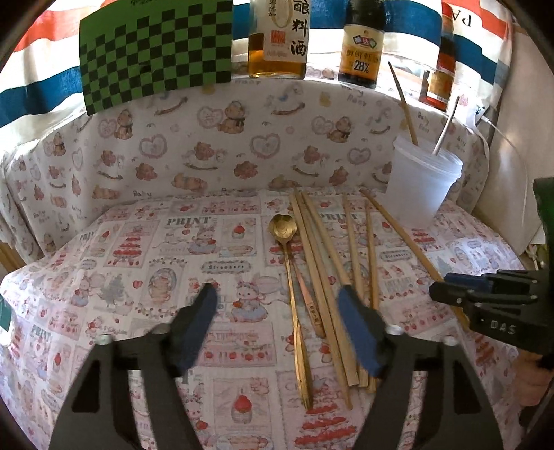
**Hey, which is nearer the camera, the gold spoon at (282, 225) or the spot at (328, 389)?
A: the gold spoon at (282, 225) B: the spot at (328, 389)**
B

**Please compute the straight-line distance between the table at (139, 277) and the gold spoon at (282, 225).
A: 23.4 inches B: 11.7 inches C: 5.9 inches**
C

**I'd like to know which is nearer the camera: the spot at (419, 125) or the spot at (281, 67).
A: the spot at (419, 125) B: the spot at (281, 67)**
B

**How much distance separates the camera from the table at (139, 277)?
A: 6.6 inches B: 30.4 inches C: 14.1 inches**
A

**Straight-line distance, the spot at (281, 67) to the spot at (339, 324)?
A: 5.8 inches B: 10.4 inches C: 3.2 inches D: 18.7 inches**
B

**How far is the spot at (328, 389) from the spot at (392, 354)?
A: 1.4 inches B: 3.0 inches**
B

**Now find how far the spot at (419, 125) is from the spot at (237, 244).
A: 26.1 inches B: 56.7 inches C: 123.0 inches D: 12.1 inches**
D

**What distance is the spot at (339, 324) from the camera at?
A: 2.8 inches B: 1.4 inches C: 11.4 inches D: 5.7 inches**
D

